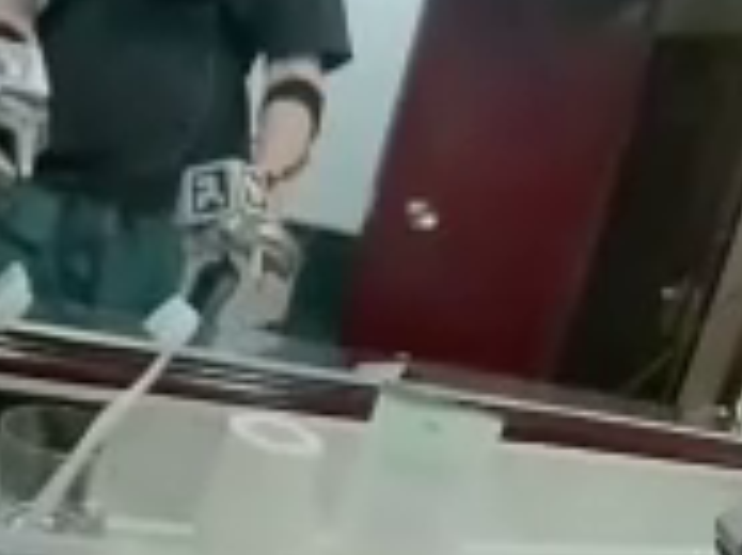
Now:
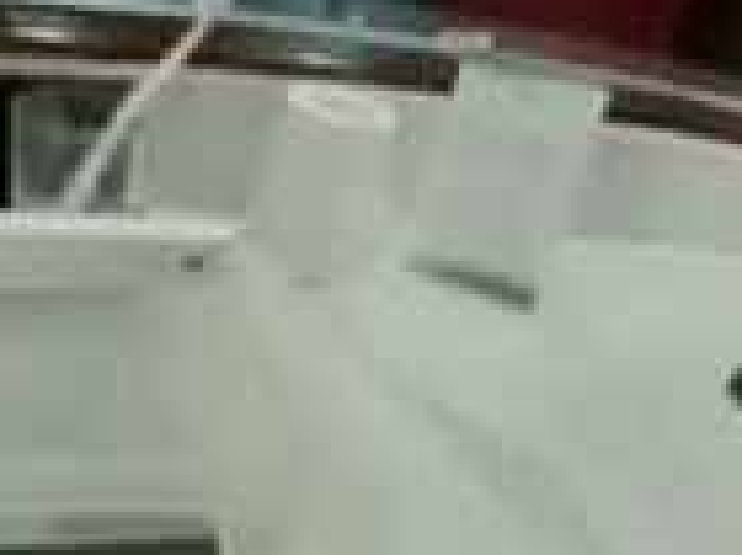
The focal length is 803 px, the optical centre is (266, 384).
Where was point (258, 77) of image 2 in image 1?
[205, 404]
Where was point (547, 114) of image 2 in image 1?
[449, 438]
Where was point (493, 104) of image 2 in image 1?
[404, 431]
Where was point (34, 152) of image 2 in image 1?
[13, 463]
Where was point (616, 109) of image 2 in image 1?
[510, 430]
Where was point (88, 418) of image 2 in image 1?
out of view
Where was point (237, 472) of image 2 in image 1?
out of view
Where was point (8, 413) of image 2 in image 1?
out of view
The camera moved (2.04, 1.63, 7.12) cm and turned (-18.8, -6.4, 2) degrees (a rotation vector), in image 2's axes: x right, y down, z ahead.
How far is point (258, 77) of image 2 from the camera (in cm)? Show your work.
In image 1: (205, 404)
Lens distortion: too large to triangulate
Estimated depth ≈ 45.7 cm
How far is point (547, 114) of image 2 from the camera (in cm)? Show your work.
In image 1: (449, 438)
Lens distortion: too large to triangulate
Estimated depth ≈ 46.5 cm
